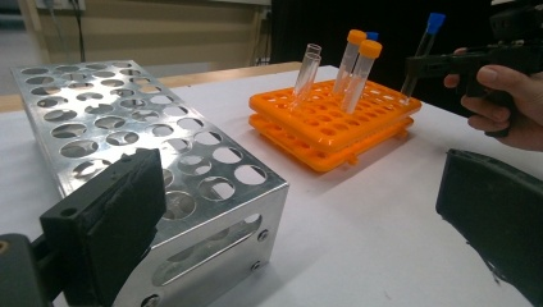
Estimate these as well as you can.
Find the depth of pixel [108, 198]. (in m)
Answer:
I'd say 0.063 m.
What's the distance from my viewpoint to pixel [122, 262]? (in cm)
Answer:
Pixel [122, 262] sits about 6.7 cm away.
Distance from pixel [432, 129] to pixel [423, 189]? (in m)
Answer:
I'd say 0.195 m.
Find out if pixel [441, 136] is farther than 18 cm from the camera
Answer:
yep
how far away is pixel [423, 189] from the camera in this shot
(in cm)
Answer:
Maybe 30.8 cm.
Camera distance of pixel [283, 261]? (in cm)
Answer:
I'd estimate 20.2 cm.
